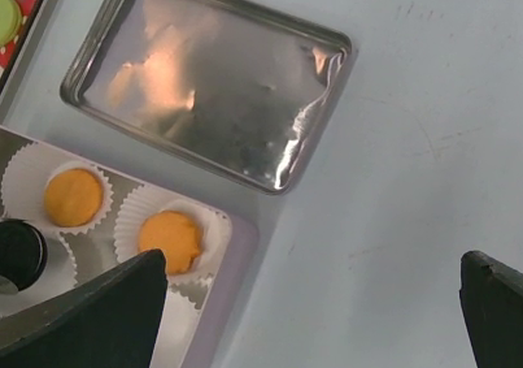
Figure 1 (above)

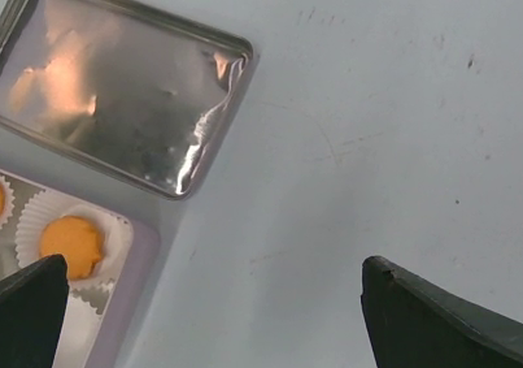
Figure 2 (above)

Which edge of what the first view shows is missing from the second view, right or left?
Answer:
left
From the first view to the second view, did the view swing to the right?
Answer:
yes
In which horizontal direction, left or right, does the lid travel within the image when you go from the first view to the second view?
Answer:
left
